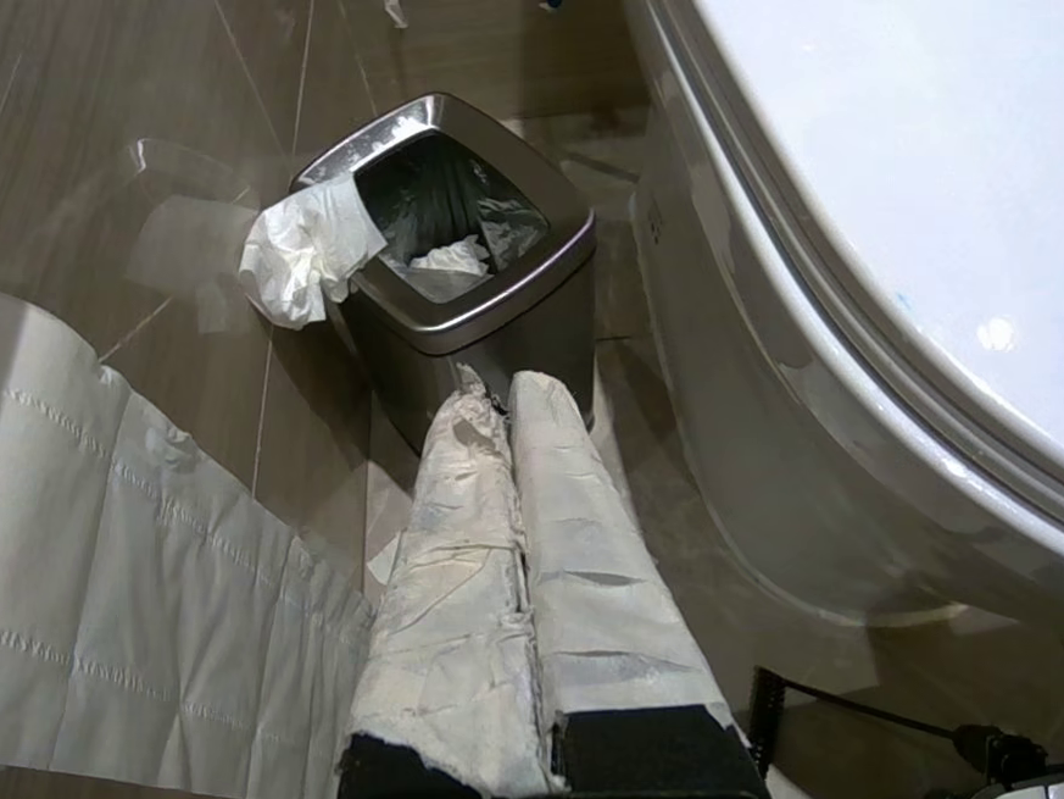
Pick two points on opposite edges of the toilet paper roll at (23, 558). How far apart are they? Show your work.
True size ≈ 10.0 cm
Edges: (4, 764), (47, 313)
Size in pixels = √((47 − 4)² + (764 − 313)²) = 453 px
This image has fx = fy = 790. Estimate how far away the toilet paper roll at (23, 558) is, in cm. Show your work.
Depth = focal length × true size / size in pixels = 790 × 10.0 / 453 = 17.4 cm
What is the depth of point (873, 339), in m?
0.332
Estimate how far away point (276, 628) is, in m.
0.297
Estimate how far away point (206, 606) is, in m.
0.248
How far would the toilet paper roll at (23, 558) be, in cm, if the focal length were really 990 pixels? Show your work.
Depth = focal length × true size / size in pixels = 990 × 10.0 / 453 = 21.9 cm
